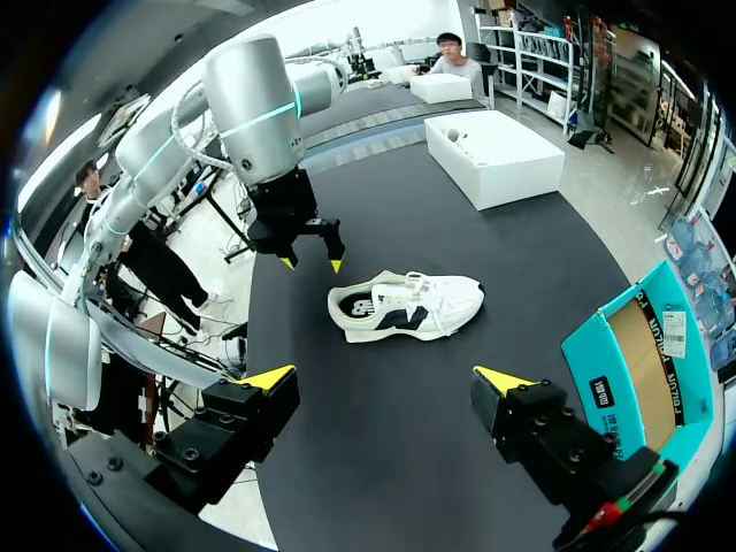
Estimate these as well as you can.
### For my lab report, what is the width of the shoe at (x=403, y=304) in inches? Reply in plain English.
I'd say 4.4 inches.

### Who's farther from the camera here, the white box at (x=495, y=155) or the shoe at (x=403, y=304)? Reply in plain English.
The white box, it's more distant.

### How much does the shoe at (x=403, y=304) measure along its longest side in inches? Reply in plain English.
Around 11.0 inches long.

